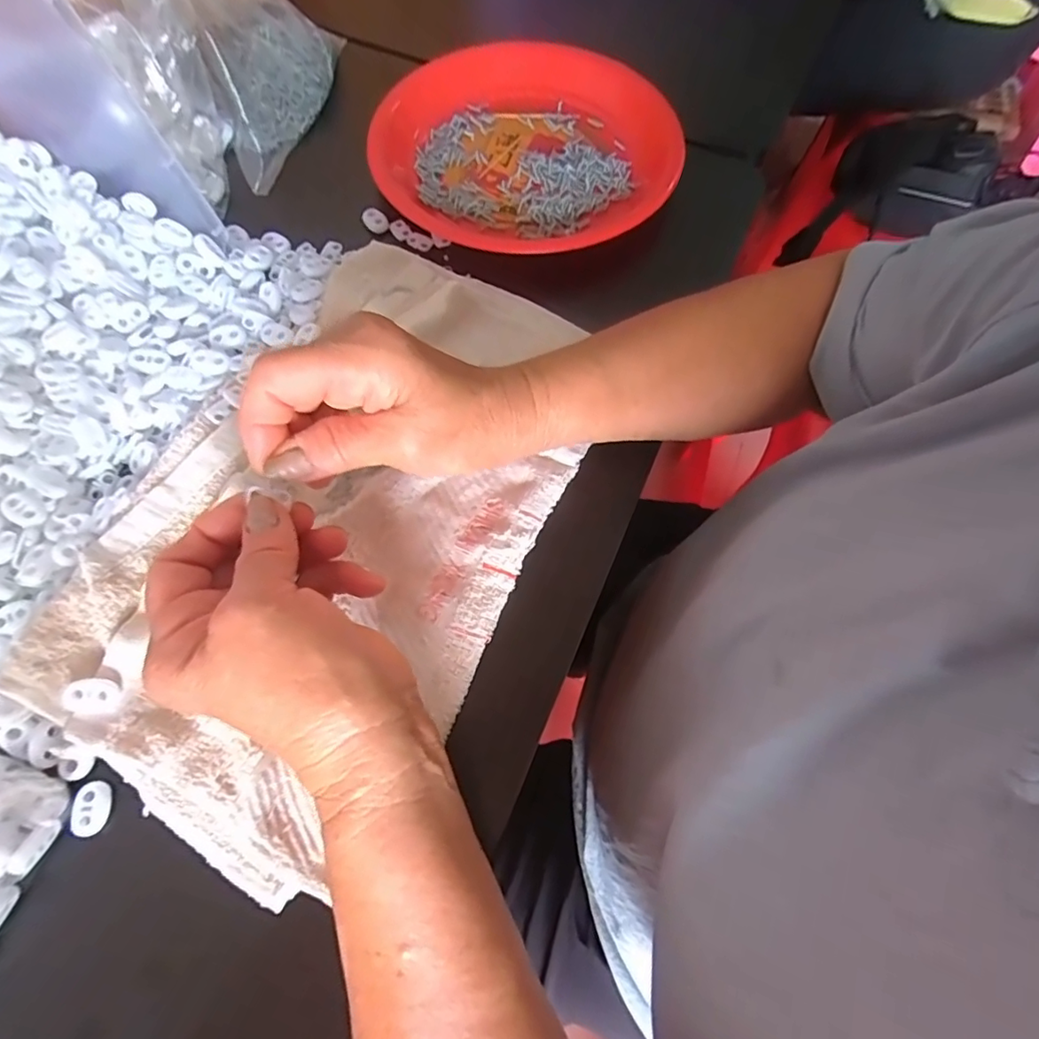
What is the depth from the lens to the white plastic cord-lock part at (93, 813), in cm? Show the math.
Opposite edges: (99, 780), (83, 839)
Actual size parallel to the image plane ≈ 2.8 cm
Size in pixels = sqrt((99 - 83)^2 + (839 - 780)^2) = 61 px
Focal length ≈ 550 px
Distance = focal length * actual size / size in pixels = 550 * 2.8 / 61 = 25.2 cm
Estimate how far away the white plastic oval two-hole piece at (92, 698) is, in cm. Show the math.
Opposite edges: (62, 696), (122, 696)
Actual size parallel to the image plane ≈ 2.9 cm
Size in pixels = 122 - 62 = 60 px
Distance = focal length * actual size / size in pixels = 550 * 2.9 / 60 = 26.6 cm
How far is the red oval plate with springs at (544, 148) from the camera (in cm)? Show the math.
Opposite edges: (366, 148), (685, 148)
Actual size parallel to the image plane ≈ 24.0 cm
Size in pixels = 685 - 366 = 319 px
Distance = focal length * actual size / size in pixels = 550 * 24.0 / 319 = 41.4 cm
